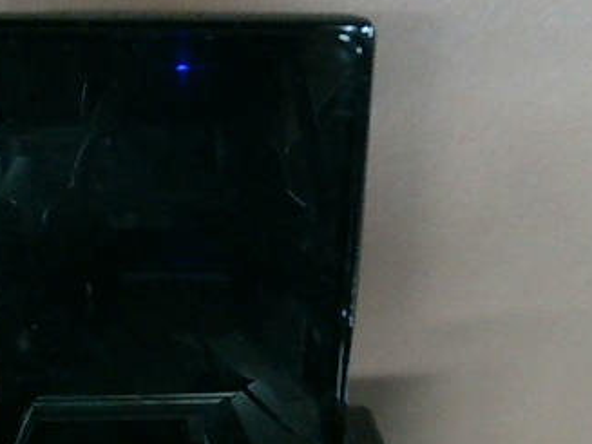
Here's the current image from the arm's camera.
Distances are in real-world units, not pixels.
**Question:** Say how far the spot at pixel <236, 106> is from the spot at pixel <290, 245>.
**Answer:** Roughly 0.026 metres in a straight line.

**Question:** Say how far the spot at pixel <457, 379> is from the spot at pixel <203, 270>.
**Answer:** Roughly 0.071 metres in a straight line.

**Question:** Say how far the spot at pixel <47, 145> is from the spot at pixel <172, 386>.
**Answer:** Roughly 0.049 metres in a straight line.

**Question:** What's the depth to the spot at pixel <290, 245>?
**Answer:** Close to 0.121 metres.

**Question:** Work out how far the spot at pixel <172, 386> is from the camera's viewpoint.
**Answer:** Somewhere near 0.127 metres.

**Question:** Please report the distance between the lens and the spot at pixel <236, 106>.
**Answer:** Its depth is about 0.111 metres.

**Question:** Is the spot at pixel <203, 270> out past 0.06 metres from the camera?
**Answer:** Yep

